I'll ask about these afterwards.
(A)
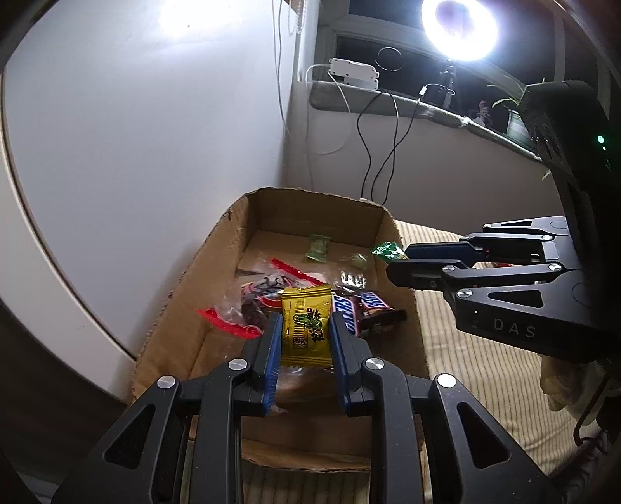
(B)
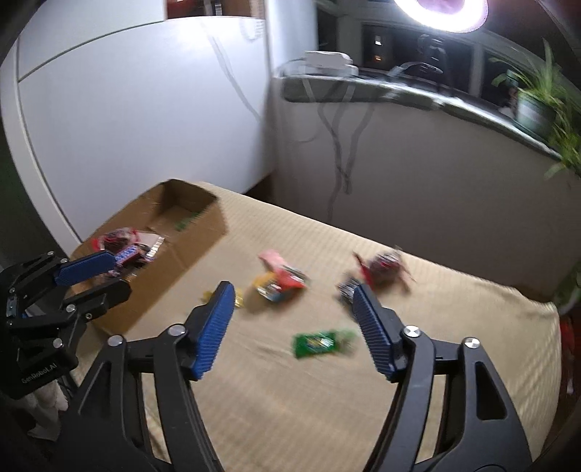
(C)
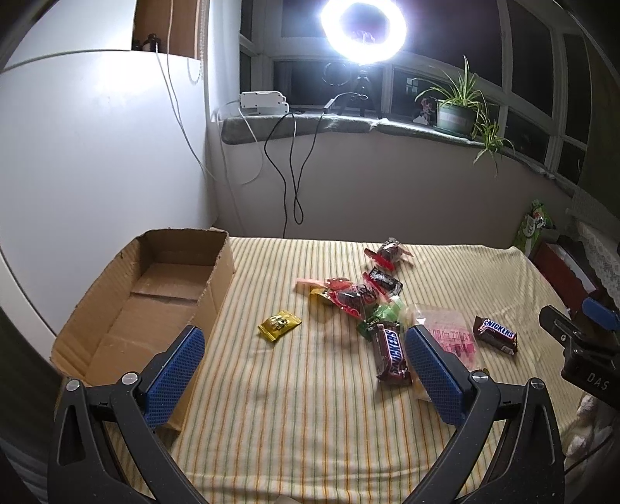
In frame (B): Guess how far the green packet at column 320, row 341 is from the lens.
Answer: 21.2cm
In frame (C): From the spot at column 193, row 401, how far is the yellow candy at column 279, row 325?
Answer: 12.8cm
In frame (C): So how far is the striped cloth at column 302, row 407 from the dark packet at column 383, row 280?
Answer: 20.3cm
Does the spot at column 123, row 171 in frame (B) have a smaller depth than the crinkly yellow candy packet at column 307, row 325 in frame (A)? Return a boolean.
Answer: False
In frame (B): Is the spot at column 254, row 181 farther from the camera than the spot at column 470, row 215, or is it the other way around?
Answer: The spot at column 254, row 181
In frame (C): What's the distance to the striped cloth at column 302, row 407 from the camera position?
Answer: 19.1cm
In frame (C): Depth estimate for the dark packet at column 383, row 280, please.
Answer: 32.1cm
